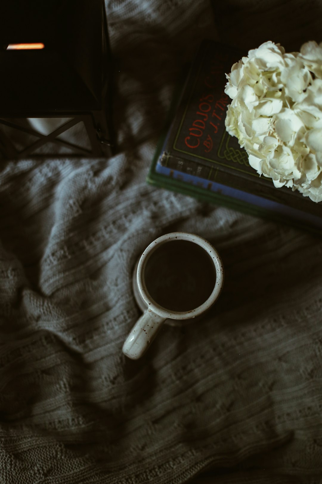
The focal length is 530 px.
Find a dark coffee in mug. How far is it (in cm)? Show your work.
Position in the image: (179, 275)
Edge pixels: (154, 250), (205, 301)
Apparent span = √((205 − 154)² + (301 − 250)²) = 72 px
True span ≈ 7.5 cm
Distance = focal length × true span ÷ apparent span = 530 × 7.5 ÷ 72 = 55.2 cm
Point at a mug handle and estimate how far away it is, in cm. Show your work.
Position in the image: (142, 334)
Edge pixels: (128, 356), (156, 313)
Apparent span = √((156 − 128)² + (356 − 313)²) = 51 px
True span ≈ 4.8 cm
Distance = focal length × true span ÷ apparent span = 530 × 4.8 ÷ 51 = 49.9 cm
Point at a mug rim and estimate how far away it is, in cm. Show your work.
Position in the image: (197, 309)
Edge pixels: (159, 315), (200, 236)
Apparent span = √((200 − 159)² + (315 − 236)²) = 89 px
True span ≈ 8.3 cm
Distance = focal length × true span ÷ apparent span = 530 × 8.3 ÷ 89 = 49.4 cm
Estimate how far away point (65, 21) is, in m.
0.448
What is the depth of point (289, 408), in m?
0.570
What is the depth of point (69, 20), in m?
0.453
